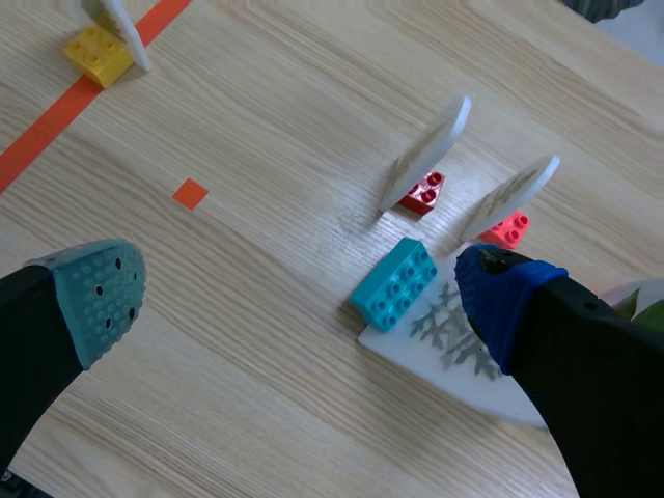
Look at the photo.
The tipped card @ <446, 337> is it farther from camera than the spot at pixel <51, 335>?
yes

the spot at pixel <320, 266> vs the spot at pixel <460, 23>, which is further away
the spot at pixel <460, 23>

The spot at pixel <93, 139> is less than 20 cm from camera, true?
no

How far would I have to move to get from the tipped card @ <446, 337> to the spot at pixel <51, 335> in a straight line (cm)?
approximately 22.4 cm

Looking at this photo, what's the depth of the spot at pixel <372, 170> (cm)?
approximately 34.6 cm

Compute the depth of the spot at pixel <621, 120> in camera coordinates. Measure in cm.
approximately 41.0 cm

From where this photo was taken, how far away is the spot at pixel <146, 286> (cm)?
approximately 29.0 cm

